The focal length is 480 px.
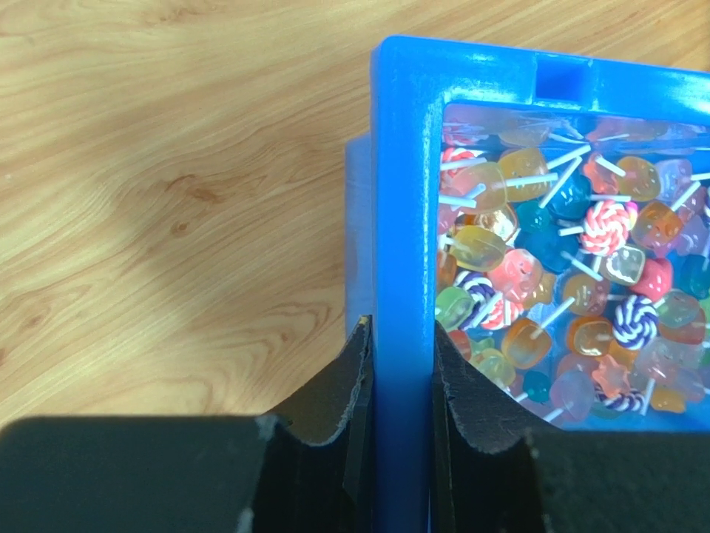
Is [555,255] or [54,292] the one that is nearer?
[555,255]

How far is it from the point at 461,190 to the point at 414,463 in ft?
0.397

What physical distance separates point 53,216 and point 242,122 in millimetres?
94

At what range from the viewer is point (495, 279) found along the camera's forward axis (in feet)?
0.665

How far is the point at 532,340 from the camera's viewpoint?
210 millimetres

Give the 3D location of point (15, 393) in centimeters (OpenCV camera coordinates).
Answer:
(-15.4, 5.8, 23.5)

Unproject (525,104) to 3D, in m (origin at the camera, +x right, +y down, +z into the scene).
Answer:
(0.037, -0.035, 0.100)

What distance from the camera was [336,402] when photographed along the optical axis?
8.4 centimetres

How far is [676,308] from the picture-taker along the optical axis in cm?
22.4

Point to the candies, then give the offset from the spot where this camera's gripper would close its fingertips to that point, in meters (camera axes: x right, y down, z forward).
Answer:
[583, 289], offset (0.091, -0.010, 0.067)

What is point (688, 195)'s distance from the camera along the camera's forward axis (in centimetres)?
21.7

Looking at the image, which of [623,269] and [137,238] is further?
[137,238]

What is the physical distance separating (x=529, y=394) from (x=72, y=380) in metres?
0.214

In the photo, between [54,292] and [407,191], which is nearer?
[407,191]

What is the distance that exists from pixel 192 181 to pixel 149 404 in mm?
111

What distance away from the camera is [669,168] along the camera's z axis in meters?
0.212

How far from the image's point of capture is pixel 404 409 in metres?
0.102

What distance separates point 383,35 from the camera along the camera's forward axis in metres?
0.248
